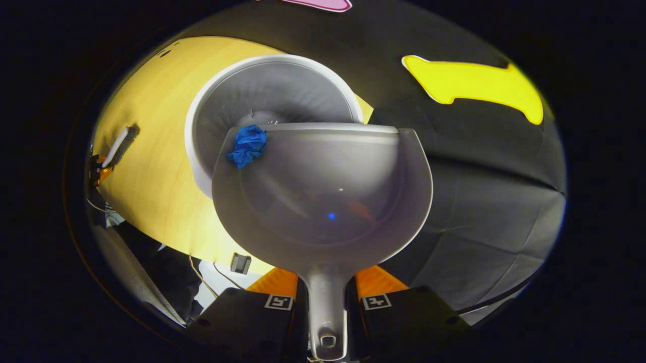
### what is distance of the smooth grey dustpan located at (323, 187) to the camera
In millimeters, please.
158 mm

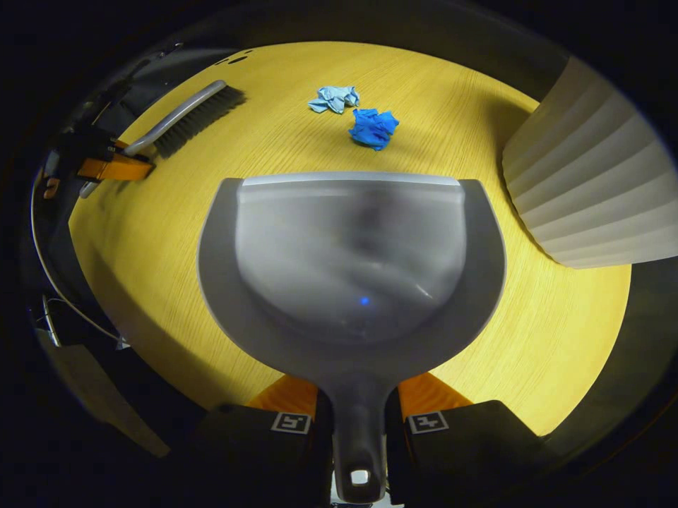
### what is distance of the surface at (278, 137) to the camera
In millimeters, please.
228 mm

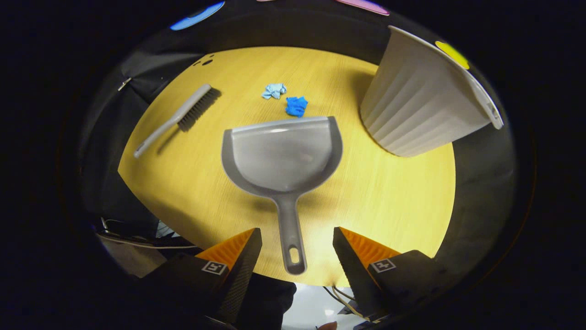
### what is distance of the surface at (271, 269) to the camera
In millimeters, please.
216 mm

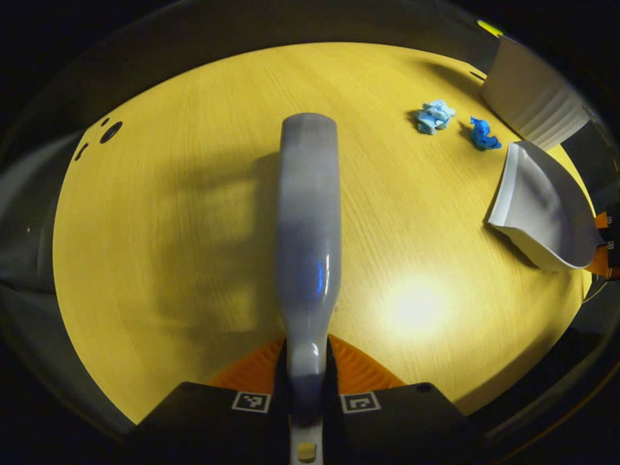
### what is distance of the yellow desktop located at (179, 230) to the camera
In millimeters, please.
158 mm

